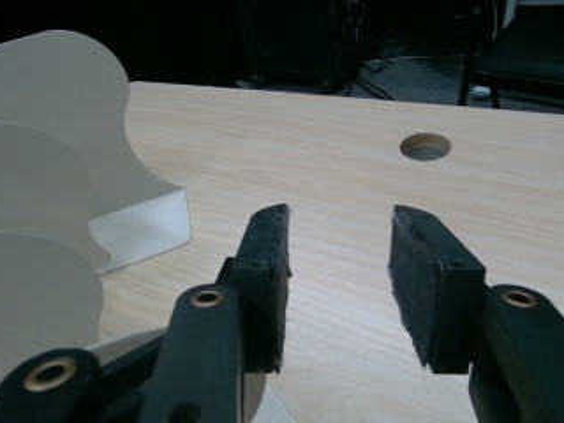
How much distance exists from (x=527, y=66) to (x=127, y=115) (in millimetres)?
881

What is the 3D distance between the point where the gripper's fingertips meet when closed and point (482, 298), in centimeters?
4.8

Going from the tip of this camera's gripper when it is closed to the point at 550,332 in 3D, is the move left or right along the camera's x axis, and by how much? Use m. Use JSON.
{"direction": "right", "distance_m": 0.026}

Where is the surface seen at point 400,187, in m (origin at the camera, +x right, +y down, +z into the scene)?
(0.108, -0.022, 0.341)

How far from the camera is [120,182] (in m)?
0.387

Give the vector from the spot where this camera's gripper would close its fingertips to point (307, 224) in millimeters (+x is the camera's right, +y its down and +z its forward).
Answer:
(7, 5, 220)

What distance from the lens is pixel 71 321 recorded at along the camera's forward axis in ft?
0.615

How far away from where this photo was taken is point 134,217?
394 mm

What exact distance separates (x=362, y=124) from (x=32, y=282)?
13.92 inches

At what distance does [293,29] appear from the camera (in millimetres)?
1616

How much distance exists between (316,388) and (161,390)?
0.199 metres

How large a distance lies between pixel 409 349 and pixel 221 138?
0.338 meters

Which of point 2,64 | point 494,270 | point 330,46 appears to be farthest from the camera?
point 330,46

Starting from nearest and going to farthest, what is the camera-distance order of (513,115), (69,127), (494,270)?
(494,270), (69,127), (513,115)

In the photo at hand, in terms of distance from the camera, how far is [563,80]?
2.679ft

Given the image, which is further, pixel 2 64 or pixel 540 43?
pixel 540 43

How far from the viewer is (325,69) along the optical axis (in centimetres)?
171.7

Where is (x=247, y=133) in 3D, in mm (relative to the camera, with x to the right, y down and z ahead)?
(-41, -96, 473)

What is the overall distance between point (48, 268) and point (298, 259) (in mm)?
175

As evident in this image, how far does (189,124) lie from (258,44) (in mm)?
1303

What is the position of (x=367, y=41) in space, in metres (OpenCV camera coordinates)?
(0.450, -0.894, 1.981)

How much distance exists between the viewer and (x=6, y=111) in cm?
31.0

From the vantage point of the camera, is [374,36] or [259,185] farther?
[374,36]

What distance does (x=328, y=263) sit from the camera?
0.296 metres

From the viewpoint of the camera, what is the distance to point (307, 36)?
5.347ft

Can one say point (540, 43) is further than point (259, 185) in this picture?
Yes

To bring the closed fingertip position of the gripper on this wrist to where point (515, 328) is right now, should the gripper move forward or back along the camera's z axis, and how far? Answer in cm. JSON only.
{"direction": "back", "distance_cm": 5.4}
